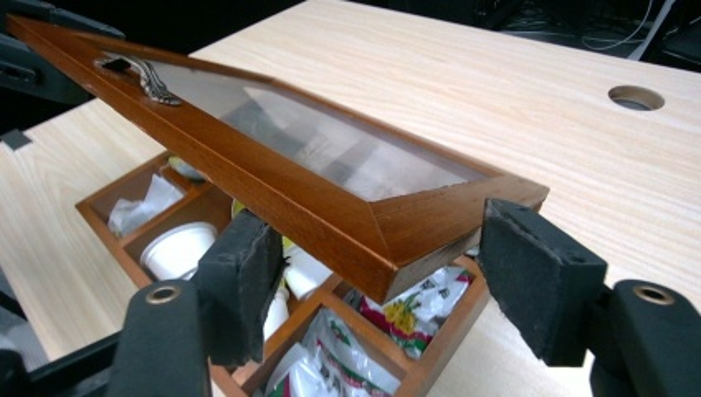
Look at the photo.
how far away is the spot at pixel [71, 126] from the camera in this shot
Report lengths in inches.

Approx. 17.0 in

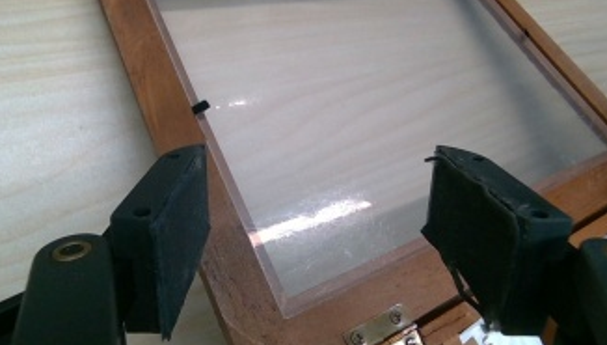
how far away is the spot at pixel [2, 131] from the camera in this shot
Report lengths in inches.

Approx. 5.8 in

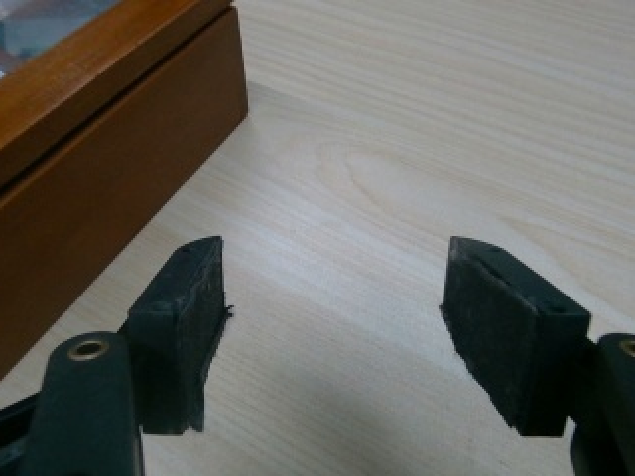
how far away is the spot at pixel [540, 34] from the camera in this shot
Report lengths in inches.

Approx. 9.7 in

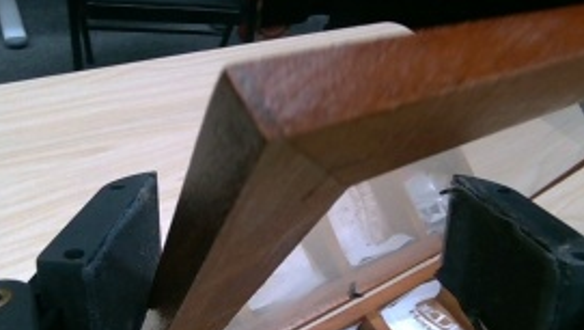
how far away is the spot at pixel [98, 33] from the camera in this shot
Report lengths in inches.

Approx. 64.5 in

